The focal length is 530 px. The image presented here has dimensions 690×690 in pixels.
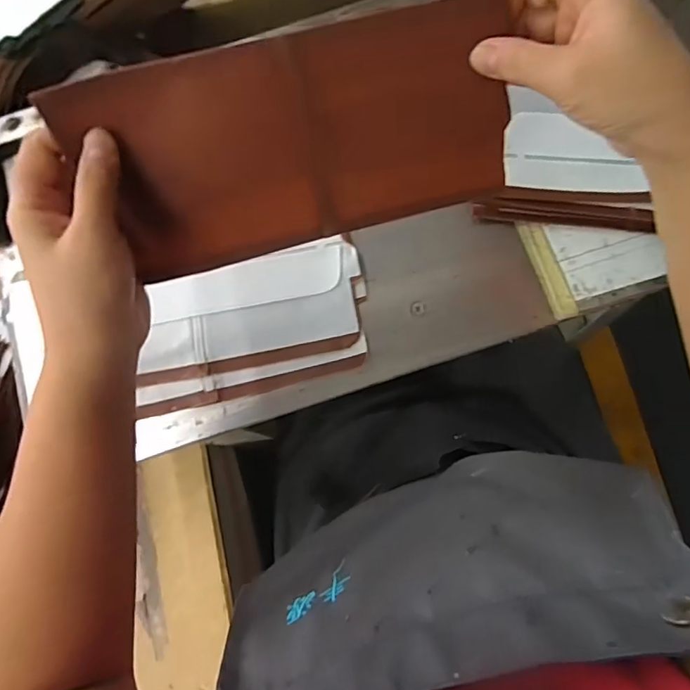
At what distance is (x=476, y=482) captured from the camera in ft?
0.976

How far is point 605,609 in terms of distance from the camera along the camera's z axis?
20.3 cm

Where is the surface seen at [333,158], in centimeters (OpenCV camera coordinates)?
(-0.6, -10.3, 29.8)

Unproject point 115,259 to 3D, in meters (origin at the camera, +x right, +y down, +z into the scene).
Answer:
(-0.114, -0.042, 0.274)

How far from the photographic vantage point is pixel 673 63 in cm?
22.9

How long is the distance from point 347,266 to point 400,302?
1.95 inches

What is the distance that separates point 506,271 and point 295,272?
162mm

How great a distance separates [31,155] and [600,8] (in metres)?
0.271

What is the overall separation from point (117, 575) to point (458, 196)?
12.01 inches

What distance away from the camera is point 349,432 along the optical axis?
1.937 ft

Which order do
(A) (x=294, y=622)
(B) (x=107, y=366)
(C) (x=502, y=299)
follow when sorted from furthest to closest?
(C) (x=502, y=299) > (B) (x=107, y=366) > (A) (x=294, y=622)

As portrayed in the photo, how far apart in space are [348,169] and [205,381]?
193 millimetres

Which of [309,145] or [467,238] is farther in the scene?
[467,238]

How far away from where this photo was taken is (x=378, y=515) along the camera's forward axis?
0.311 metres

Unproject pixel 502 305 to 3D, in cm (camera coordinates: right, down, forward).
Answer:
(11.9, -2.9, 39.2)

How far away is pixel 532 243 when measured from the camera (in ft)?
1.300

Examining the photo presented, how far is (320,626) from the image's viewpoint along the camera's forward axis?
0.248 m

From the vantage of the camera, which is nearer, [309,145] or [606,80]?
[606,80]

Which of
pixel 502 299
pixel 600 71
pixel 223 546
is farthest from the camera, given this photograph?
pixel 223 546

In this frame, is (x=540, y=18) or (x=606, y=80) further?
(x=540, y=18)

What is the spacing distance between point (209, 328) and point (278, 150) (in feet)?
0.540

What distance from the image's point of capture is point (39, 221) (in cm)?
27.0

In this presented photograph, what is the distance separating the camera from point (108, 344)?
280 mm
